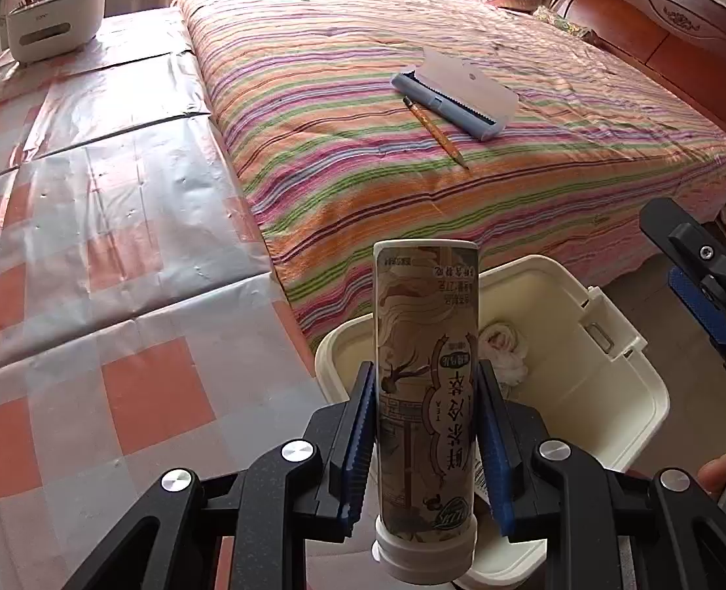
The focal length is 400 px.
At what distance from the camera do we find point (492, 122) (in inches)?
16.48

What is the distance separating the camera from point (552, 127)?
0.511 metres

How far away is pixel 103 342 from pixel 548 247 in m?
0.539

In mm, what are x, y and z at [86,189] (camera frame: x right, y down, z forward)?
(-245, -86, 282)

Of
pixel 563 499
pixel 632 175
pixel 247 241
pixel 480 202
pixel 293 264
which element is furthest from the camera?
pixel 632 175

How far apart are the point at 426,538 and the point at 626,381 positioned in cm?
25.2

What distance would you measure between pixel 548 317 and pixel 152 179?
357mm

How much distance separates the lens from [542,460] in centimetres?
7.0

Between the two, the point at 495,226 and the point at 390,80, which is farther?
the point at 390,80

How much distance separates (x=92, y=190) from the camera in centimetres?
28.2

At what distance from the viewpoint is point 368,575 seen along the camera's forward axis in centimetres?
15.2

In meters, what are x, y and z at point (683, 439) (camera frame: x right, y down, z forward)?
(0.810, 0.395, 0.751)

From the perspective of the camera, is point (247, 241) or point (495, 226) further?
point (495, 226)

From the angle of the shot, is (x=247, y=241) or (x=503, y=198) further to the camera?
(x=503, y=198)

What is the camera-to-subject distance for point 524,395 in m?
0.349

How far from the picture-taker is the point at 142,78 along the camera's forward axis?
42.9 cm

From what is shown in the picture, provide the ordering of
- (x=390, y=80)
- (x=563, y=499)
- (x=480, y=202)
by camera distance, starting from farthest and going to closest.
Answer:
1. (x=390, y=80)
2. (x=480, y=202)
3. (x=563, y=499)

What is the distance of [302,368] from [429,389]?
13.4 cm

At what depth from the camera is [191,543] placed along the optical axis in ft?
0.192

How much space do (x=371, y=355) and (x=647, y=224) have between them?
168 millimetres

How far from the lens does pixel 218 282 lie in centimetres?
24.6

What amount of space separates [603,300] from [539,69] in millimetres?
745

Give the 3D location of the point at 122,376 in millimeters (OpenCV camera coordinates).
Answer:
(-136, 46, 194)
